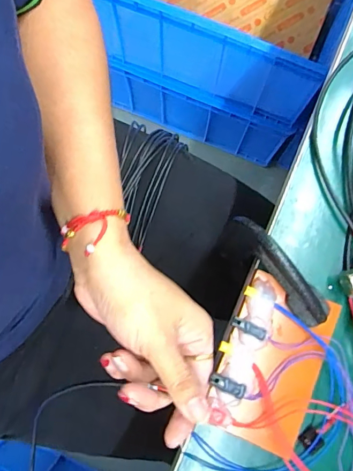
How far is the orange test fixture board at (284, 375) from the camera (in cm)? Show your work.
Opposite edges: (278, 282), (225, 431)
Actual span ≈ 11.6 cm
Span in pixels = √((278 − 225)² + (431 − 282)²) = 158 px
Focal length ≈ 400 px
Depth = focal length × actual span / span in pixels = 400 × 11.6 / 158 = 29.4 cm
